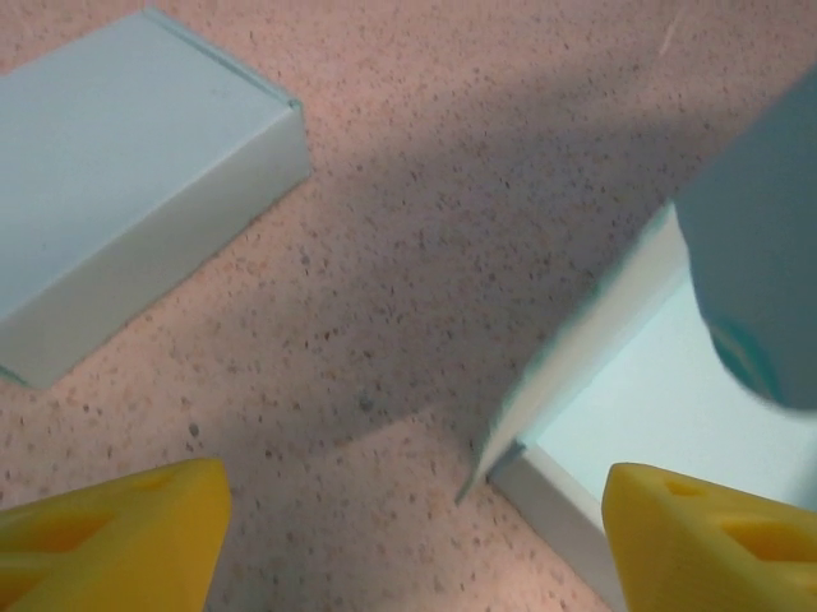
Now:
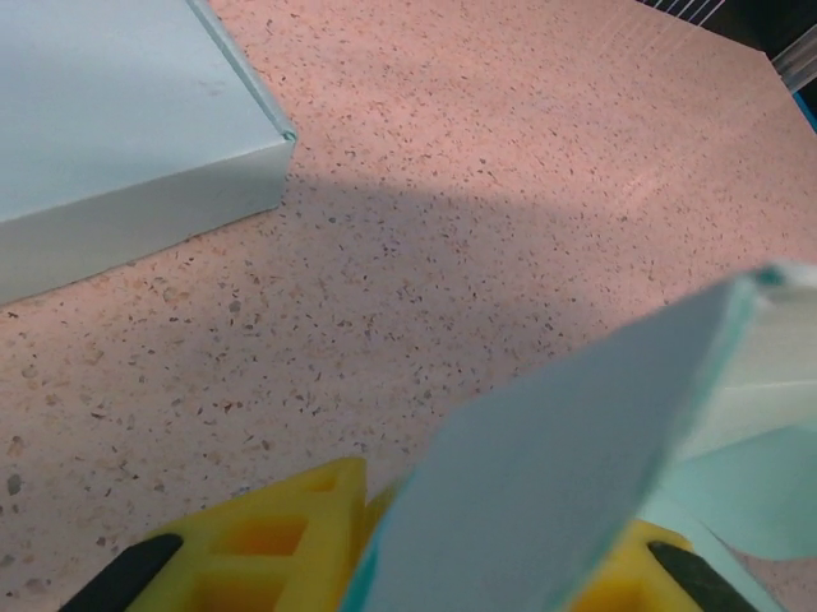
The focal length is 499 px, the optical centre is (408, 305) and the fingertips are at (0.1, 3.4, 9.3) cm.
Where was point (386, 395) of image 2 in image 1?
[455, 288]
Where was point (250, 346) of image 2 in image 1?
[328, 285]
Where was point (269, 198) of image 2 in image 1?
[301, 166]
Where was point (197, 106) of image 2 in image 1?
[216, 110]
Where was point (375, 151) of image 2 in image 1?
[376, 99]
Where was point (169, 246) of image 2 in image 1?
[238, 233]
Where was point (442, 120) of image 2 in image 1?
[426, 51]
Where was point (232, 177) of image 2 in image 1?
[262, 156]
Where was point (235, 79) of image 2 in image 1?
[236, 78]
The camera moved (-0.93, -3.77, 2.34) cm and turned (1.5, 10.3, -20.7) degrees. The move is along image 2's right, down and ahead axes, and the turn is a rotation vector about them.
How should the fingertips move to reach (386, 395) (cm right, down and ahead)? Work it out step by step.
Match in image 1: (455, 288)
Lens distortion: small
Without the rotation = (455, 288) rotated by (-1.5, -10.3, 20.7) degrees = (368, 302)
Shift in y = 302 - 395 = -93 px
Pixels from centre = 302 - 305 = -3 px
Depth = (focal length × move down - pixels from centre × move ahead) / shift = (499 × (-3.77) - (-3) × 2.34) / (-93) = (-1881.23 - (-7.02)) / (-93) = -1874.21 / (-93) = 20.2 cm
Right of the camera = (x - centre x) × depth / focal length = (386 - 408) × 20.2 / 499 = -0.9 cm
Down from the camera = (y - centre y) × depth / focal length = (395 - 305) × 20.2 / 499 = 3.6 cm
From the fingertips = (right, down, depth) - fingertips = (-0.9, 3.6, 20.2) - (0.1, 3.4, 9.3) = (-1.0, 0.2, 10.9) cm
Would the fingertips close on that exact spot? no
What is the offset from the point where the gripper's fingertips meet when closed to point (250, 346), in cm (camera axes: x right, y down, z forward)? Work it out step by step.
Match in image 1: (328, 285)
Lens distortion: small
Without the rotation = (328, 285) rotated by (-1.5, -10.3, 20.7) degrees = (245, 253)
Shift in y = 253 - 346 = -93 px
Pixels from centre = 253 - 305 = -52 px
Depth = (focal length × move down - pixels from centre × move ahead) / shift = (499 × (-3.77) - (-52) × 2.34) / (-93) = (-1881.23 - (-121.68)) / (-93) = -1759.55 / (-93) = 18.9 cm
Right of the camera = (x - centre x) × depth / focal length = (250 - 408) × 18.9 / 499 = -6.0 cm
Down from the camera = (y - centre y) × depth / focal length = (346 - 305) × 18.9 / 499 = 1.6 cm
From the fingertips = (right, down, depth) - fingertips = (-6.0, 1.6, 18.9) - (0.1, 3.4, 9.3) = (-6.1, -1.8, 9.6) cm
Would the fingertips close on that exact spot? no
